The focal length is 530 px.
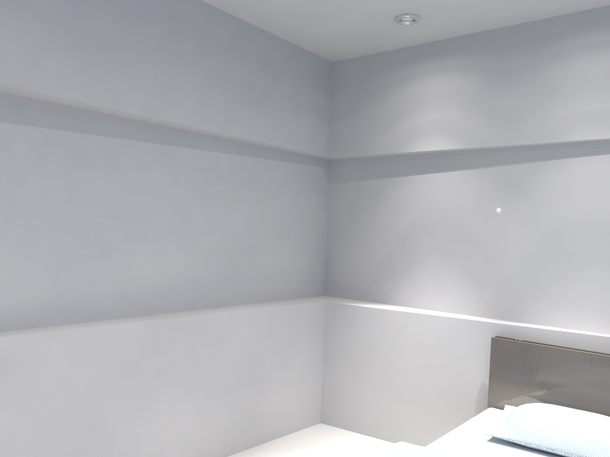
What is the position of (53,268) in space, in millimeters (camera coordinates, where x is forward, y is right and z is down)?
(2604, -1241, 195)

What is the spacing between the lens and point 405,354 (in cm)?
355

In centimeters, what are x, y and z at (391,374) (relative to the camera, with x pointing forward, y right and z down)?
(361, 59, 100)

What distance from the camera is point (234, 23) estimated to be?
3.31 meters

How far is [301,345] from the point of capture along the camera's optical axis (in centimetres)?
374

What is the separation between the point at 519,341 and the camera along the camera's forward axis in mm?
3065

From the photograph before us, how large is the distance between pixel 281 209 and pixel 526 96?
1778 millimetres

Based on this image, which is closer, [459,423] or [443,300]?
[459,423]

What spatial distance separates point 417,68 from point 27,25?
2434 millimetres

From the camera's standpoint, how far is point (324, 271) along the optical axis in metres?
4.27

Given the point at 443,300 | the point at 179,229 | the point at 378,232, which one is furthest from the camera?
the point at 378,232

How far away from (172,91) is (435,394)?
2.49 m

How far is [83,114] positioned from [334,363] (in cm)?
237

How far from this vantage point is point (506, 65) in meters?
3.31

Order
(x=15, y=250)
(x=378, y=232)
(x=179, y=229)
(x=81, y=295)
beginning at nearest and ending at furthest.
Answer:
1. (x=15, y=250)
2. (x=81, y=295)
3. (x=179, y=229)
4. (x=378, y=232)

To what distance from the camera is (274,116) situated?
363cm

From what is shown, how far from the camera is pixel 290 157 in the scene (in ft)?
12.8

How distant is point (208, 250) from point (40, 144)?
3.85ft

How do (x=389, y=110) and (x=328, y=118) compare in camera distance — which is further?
(x=328, y=118)

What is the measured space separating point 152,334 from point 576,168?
2.60 metres

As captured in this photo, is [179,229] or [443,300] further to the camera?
[443,300]

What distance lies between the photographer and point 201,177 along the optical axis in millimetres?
3287

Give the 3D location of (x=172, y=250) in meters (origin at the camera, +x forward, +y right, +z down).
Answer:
(3.14, -0.79, 0.13)
